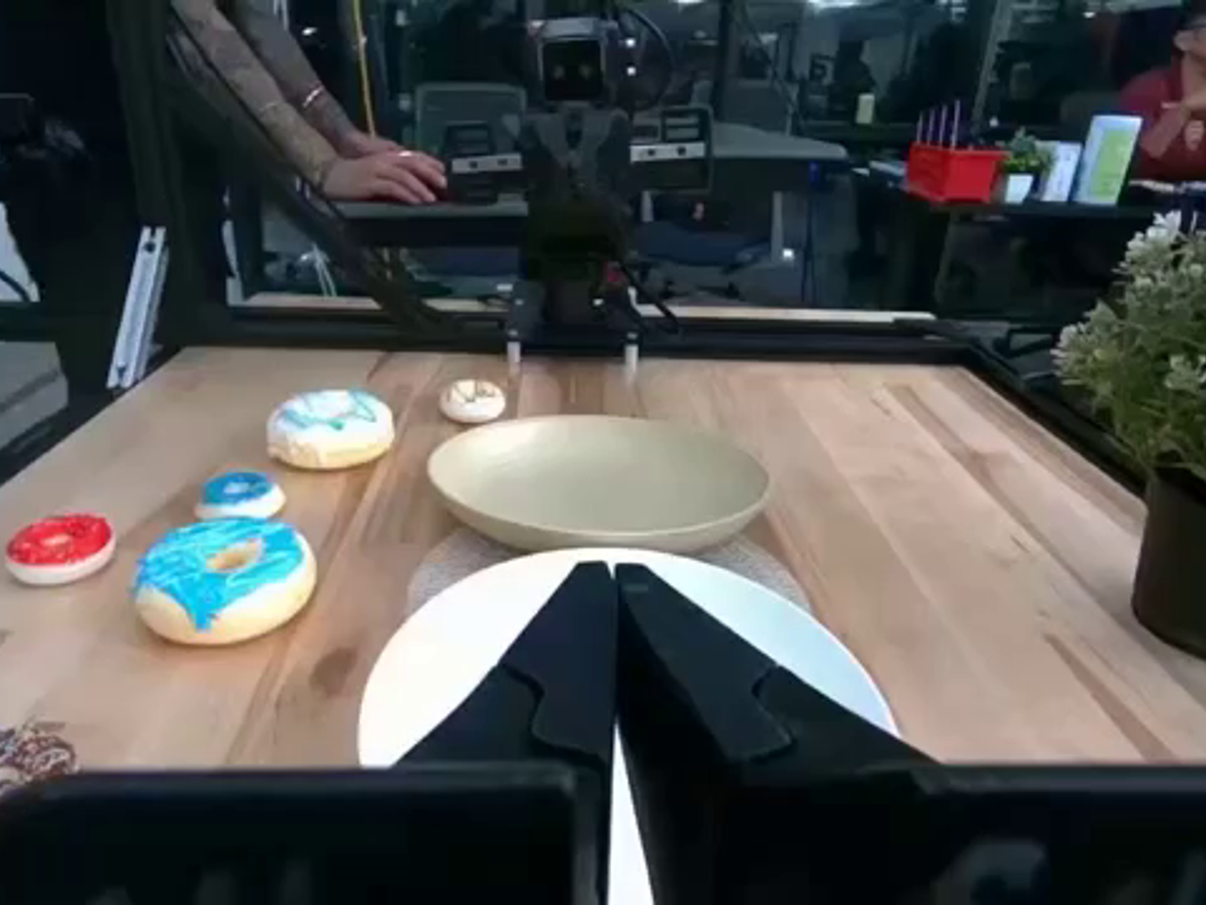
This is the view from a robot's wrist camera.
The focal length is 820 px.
**What depth does the camera see the potted plant seen at (1194,355) at (inches)? Leave out the unit.**
12.9

**Which one's further back, the beige plate seen at (559,481) or the white plate seen at (453,639)?**
beige plate

**So how far is the white plate seen at (453,639) from the beige plate seen at (559,481) (inches)? Leave out the unit.**
7.2

